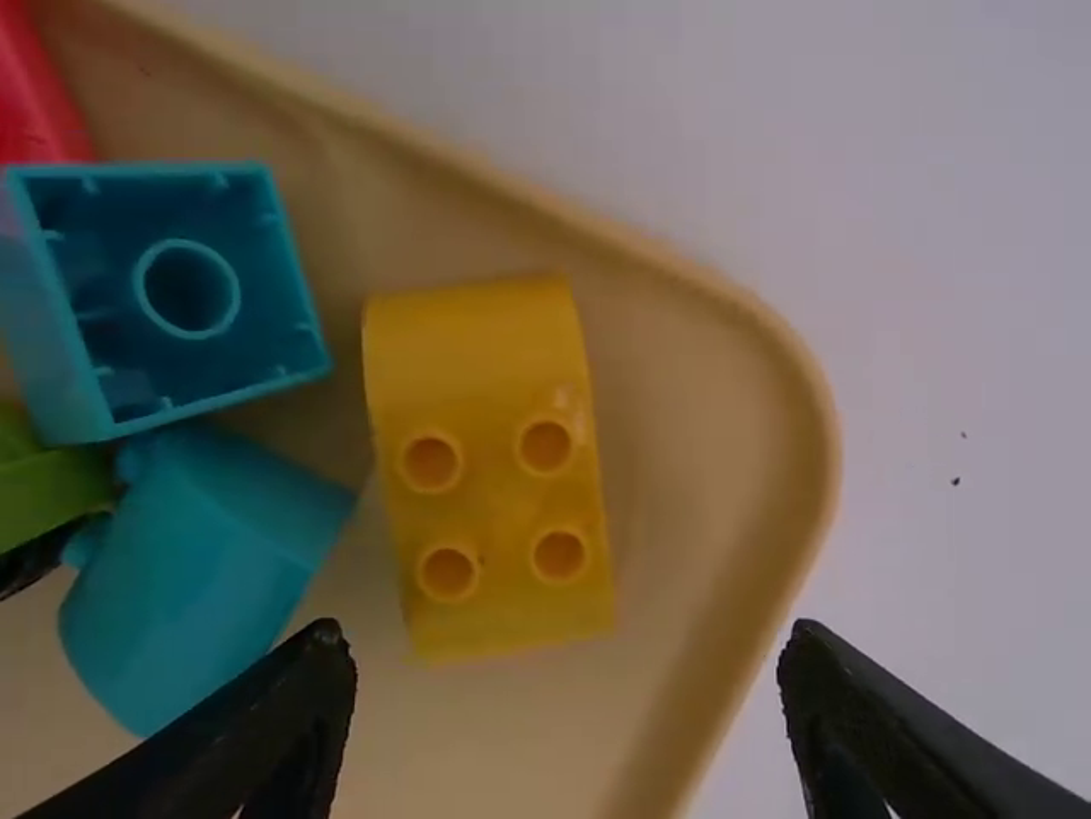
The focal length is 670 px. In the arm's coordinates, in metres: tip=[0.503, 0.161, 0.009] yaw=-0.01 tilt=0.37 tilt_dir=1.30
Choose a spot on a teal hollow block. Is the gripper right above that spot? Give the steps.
Teal hollow block: pixel (190, 299)
Spot straight below the gripper: (559, 637)
Offset right in the image ≈ -0.052 m
Offset up in the image ≈ 0.051 m
Image right, in the arm's axes = (cos(yaw), sin(yaw)) = (cos(-0.01), sin(-0.01)) = (1.000, -0.010)
Image up, in the arm's axes = (-sin(yaw), cos(yaw)) = (0.010, 1.000)
Move = offset right · image right + offset up · image up = -0.052 · (1.000, -0.010) + 0.051 · (0.010, 1.000) = (-0.051, 0.052) m
New position = tip + move = (0.503, 0.161) + (-0.051, 0.052) = (0.452, 0.213) m
Length of the move = √((-0.051)² + 0.052²) = 0.073 m
Lined up (within 0.02 m)? 0.073 ≥ 0.02, so no
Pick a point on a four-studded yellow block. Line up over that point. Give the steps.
Four-studded yellow block: pixel (503, 480)
Spot straight below the gripper: (559, 637)
Offset right in the image ≈ -0.008 m
Offset up in the image ≈ 0.025 m
Image right, in the arm's axes = (cos(yaw), sin(yaw)) = (cos(-0.01), sin(-0.01)) = (1.000, -0.010)
Image up, in the arm's axes = (-sin(yaw), cos(yaw)) = (0.010, 1.000)
Move = offset right · image right + offset up · image up = -0.008 · (1.000, -0.010) + 0.025 · (0.010, 1.000) = (-0.008, 0.025) m
New position = tip + move = (0.503, 0.161) + (-0.008, 0.025) = (0.495, 0.186) m
Length of the move = √((-0.008)² + 0.025²) = 0.026 m
Lined up before the move (within 0.02 m)? 0.026 ≥ 0.02, so no
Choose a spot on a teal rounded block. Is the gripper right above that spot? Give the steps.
Teal rounded block: pixel (207, 565)
Spot straight below the gripper: (559, 637)
Offset right in the image ≈ -0.048 m
Offset up in the image ≈ 0.015 m
Image right, in the arm's axes = (cos(yaw), sin(yaw)) = (cos(-0.01), sin(-0.01)) = (1.000, -0.010)
Image up, in the arm's axes = (-sin(yaw), cos(yaw)) = (0.010, 1.000)
Move = offset right · image right + offset up · image up = -0.048 · (1.000, -0.010) + 0.015 · (0.010, 1.000) = (-0.048, 0.015) m
New position = tip + move = (0.503, 0.161) + (-0.048, 0.015) = (0.455, 0.176) m
Length of the move = √((-0.048)² + 0.015²) = 0.050 m
Lined up (within 0.02 m)? 0.050 ≥ 0.02, so no
